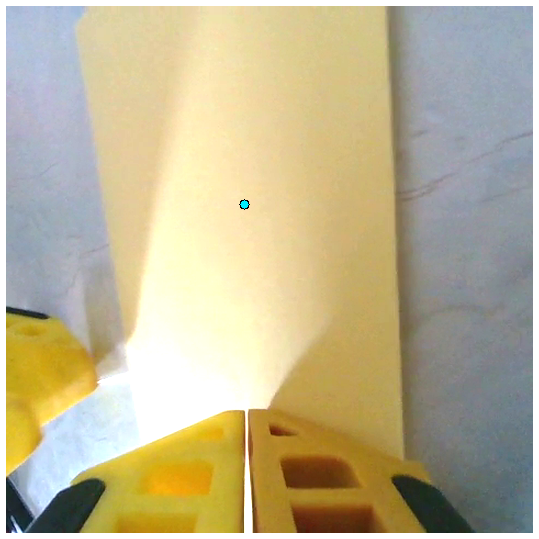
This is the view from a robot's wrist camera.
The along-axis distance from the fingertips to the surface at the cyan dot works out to 2cm.
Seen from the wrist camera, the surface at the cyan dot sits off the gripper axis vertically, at 5cm up.
